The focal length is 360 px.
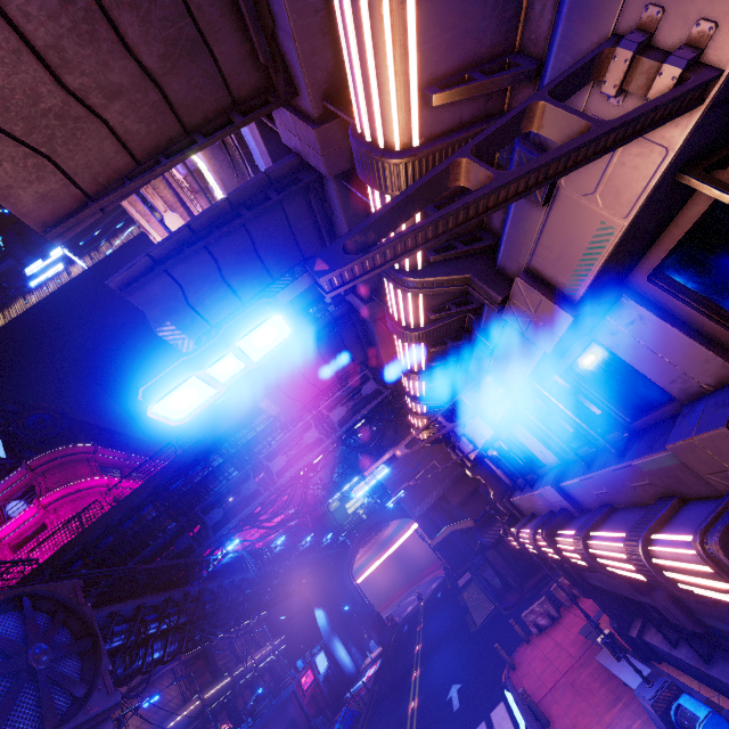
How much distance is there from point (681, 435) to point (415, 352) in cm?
398

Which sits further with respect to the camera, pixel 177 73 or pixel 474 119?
pixel 177 73

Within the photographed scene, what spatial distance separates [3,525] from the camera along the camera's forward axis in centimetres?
3550

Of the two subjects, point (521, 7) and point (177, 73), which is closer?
point (521, 7)

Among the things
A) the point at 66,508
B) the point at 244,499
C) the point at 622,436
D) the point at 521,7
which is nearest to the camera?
the point at 521,7

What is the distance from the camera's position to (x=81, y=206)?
522cm

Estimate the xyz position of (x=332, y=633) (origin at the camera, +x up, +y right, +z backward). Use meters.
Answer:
(-32.36, -3.90, -43.78)

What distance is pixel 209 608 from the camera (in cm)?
2178

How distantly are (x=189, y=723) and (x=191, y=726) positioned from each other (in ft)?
0.91

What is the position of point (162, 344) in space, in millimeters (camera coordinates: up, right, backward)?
(4262, -43231, -77938)

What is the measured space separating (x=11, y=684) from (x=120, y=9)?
1500cm

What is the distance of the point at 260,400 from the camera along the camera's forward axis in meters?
11.8

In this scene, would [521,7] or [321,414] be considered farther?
[321,414]

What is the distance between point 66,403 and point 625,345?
306ft

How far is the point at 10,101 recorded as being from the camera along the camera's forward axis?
415cm

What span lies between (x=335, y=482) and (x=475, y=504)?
3612 centimetres

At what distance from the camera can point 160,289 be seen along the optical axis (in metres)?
6.92

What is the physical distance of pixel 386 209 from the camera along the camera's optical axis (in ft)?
6.03

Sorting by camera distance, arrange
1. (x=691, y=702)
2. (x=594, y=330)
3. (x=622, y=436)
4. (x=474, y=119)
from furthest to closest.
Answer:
(x=691, y=702) → (x=622, y=436) → (x=594, y=330) → (x=474, y=119)

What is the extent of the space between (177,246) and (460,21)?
577 cm

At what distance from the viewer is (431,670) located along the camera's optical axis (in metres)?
24.7

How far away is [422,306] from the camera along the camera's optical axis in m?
5.43

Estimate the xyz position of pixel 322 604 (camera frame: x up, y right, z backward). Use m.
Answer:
(-30.96, -5.37, -47.06)
